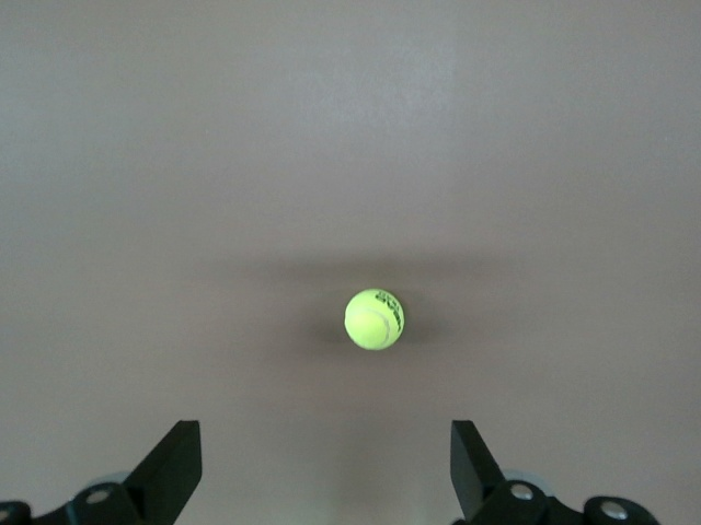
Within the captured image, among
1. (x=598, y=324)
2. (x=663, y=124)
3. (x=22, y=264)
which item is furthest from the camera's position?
(x=22, y=264)

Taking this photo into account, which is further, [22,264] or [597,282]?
[22,264]

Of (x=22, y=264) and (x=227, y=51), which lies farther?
(x=22, y=264)

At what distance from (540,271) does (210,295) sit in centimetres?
38.7

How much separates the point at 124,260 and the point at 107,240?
0.101 feet

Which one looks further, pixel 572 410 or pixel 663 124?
pixel 572 410

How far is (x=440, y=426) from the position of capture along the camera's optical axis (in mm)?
534

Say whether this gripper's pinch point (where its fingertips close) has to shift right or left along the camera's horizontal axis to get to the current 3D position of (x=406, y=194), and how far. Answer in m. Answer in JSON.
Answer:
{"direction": "right", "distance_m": 0.069}

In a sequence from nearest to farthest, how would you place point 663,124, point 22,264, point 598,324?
point 663,124, point 598,324, point 22,264

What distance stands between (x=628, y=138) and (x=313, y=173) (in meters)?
0.334

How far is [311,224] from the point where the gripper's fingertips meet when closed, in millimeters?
341

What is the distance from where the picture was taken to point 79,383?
0.556 metres

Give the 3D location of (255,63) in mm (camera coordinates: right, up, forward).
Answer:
(-104, 216, 448)

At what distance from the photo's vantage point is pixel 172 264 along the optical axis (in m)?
0.508

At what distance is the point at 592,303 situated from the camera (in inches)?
19.04

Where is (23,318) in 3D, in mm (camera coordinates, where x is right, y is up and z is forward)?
(-423, -66, 539)

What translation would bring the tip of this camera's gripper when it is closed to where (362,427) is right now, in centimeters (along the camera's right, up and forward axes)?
(2.1, -14.3, 37.8)

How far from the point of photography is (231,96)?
1.500 ft

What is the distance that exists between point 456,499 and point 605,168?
1.462ft

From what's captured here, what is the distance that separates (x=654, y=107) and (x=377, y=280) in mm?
339

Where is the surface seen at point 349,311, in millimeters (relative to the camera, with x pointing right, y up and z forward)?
(-4, -48, 465)

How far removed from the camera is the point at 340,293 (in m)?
0.502

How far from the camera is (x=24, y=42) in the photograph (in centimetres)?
45.8

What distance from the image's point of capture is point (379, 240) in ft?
1.586

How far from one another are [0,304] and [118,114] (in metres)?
0.296

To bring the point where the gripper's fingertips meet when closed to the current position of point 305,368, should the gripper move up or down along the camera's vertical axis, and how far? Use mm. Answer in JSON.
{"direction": "down", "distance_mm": 63}

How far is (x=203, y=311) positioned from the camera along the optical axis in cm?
51.9
